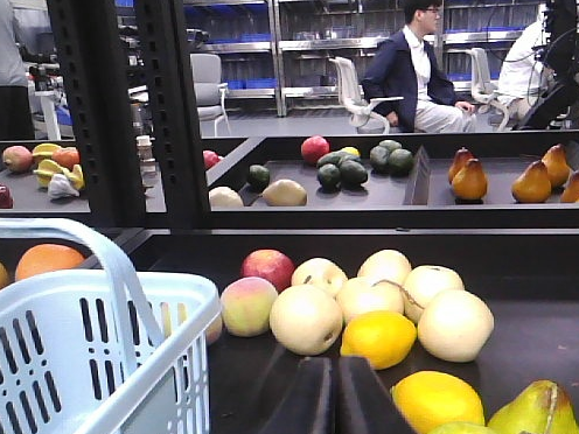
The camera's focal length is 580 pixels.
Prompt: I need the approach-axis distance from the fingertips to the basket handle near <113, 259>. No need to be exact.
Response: About 24 centimeters along the axis.

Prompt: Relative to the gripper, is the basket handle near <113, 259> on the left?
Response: Yes.

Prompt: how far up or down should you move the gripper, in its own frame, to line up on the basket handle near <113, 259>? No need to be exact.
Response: It's 6 centimeters down in the gripper's frame.

